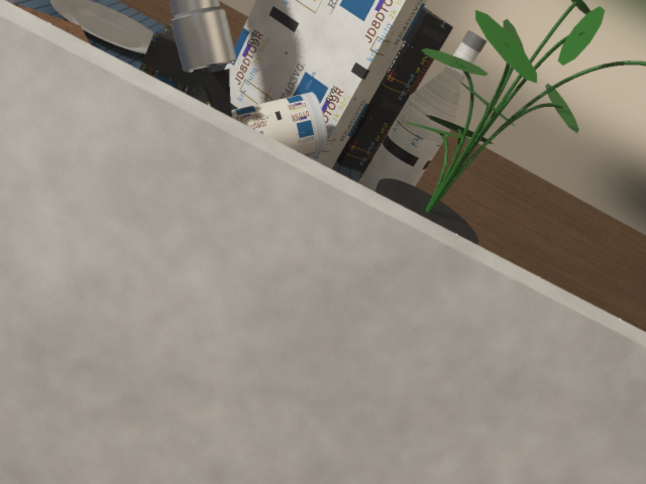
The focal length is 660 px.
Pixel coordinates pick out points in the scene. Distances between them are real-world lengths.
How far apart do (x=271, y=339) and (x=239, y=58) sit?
608mm

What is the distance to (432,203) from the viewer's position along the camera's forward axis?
29.66 inches

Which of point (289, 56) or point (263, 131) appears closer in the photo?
point (263, 131)

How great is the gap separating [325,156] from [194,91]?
270mm

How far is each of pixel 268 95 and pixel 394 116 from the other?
13.54 inches

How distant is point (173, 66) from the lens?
3.177 ft

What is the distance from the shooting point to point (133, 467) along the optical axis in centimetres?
36.2

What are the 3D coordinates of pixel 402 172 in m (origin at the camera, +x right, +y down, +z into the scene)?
(0.114, -0.100, 0.953)

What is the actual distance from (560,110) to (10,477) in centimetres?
64.4

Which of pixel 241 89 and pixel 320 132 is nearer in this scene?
pixel 320 132

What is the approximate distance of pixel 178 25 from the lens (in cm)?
67.8

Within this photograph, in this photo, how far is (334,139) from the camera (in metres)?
0.823

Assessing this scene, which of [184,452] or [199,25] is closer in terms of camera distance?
[184,452]

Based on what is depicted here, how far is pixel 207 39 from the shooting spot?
0.677m

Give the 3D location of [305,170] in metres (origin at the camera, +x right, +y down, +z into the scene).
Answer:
(-0.008, -0.031, 0.285)

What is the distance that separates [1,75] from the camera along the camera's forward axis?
27.1 cm

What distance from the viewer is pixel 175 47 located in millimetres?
957
